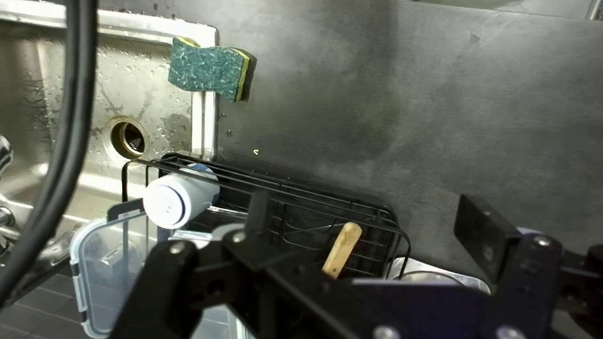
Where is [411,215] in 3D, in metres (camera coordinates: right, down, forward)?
(0.169, 0.071, 0.535)

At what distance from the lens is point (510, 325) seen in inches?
2.82

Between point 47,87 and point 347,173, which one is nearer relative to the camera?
point 347,173

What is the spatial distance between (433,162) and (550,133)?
148 mm

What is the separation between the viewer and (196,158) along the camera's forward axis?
1.742 ft

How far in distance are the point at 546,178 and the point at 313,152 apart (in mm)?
324

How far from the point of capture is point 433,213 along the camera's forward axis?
0.526 metres

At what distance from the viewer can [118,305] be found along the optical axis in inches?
21.76

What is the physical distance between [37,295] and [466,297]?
894 mm

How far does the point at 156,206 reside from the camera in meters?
0.457

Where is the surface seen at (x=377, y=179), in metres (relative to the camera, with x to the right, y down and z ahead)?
(0.115, 0.015, 0.529)

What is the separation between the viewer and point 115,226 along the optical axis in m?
0.505

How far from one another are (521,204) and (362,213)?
0.757 feet

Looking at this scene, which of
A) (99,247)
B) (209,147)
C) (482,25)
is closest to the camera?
(482,25)

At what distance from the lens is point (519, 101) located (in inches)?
17.72

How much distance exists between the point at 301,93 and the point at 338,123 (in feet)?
0.235

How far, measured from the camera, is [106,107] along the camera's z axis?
2.483 ft

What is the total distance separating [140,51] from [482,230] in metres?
0.722

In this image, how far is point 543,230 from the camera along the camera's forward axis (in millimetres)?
495

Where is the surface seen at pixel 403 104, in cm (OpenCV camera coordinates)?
(14.3, -9.1, 48.6)

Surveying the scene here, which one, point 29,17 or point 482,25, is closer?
point 482,25

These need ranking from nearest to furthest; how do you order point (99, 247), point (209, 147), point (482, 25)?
1. point (482, 25)
2. point (99, 247)
3. point (209, 147)

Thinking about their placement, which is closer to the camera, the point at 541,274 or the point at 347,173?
the point at 541,274
